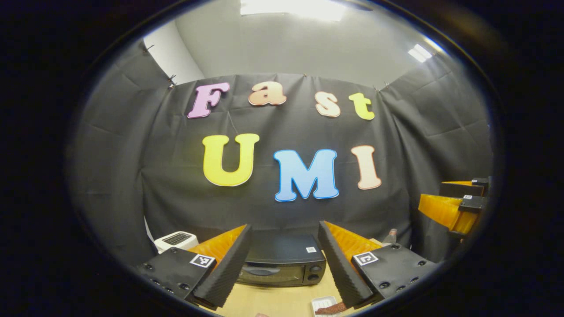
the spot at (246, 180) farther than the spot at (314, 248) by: 0.326 m
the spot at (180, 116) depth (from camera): 0.761 m
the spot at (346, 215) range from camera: 0.713 m
